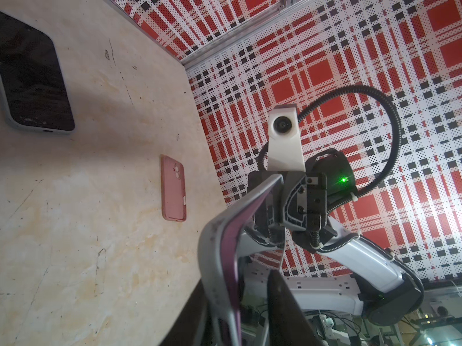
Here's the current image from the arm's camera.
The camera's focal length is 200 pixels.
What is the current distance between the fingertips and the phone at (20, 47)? roughly 390 millimeters
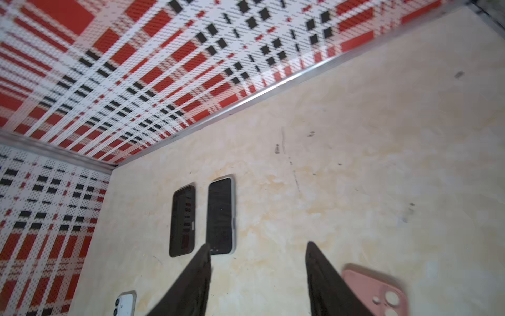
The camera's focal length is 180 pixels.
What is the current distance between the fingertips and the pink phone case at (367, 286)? roughly 233 millimeters
